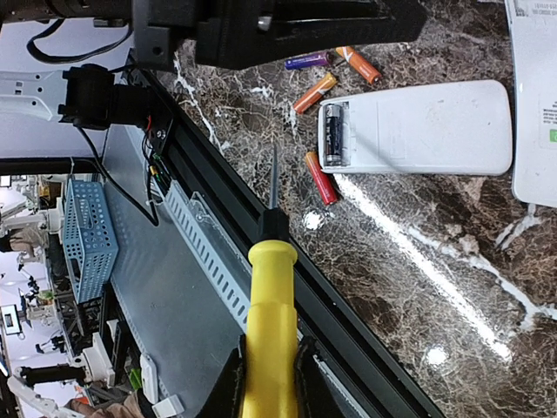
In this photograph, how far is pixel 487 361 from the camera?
142mm

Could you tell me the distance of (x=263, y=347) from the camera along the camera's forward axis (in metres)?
0.082

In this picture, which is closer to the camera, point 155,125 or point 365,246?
point 365,246

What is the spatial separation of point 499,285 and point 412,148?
0.101 m

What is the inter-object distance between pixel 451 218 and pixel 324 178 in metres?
0.096

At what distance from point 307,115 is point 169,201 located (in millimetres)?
241

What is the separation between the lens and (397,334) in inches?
7.46

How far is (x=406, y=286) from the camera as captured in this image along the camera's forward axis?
0.185 metres

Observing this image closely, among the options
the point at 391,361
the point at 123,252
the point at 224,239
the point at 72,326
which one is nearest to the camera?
the point at 391,361

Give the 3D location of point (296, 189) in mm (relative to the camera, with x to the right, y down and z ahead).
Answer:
(22, -17, 247)

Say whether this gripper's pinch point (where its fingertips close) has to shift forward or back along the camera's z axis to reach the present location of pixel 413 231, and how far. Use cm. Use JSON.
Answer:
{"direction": "forward", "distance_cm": 8.7}

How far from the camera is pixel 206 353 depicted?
360 millimetres

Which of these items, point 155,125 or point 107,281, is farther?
point 107,281

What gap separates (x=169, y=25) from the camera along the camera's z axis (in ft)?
0.251

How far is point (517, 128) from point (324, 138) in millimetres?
130

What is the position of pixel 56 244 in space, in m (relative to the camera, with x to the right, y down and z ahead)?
(-2.310, 0.376, 2.632)

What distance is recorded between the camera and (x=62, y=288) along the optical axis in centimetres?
253.5

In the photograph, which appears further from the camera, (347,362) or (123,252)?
(123,252)

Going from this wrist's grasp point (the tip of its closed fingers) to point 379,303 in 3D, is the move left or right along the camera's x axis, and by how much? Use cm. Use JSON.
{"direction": "right", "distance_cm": 7.9}

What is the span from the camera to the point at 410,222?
18.2 cm

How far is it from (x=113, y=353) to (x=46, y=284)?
8.825ft

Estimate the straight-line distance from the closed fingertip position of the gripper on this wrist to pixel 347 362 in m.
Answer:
0.158

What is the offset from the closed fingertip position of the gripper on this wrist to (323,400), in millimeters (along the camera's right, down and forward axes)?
(12, -6, -33)

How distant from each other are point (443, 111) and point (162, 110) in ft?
1.182

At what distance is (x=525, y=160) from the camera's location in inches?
4.53

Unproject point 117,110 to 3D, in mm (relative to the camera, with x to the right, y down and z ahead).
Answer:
(-219, -142, 372)

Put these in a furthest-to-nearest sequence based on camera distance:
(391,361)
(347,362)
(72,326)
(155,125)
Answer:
(72,326)
(155,125)
(347,362)
(391,361)
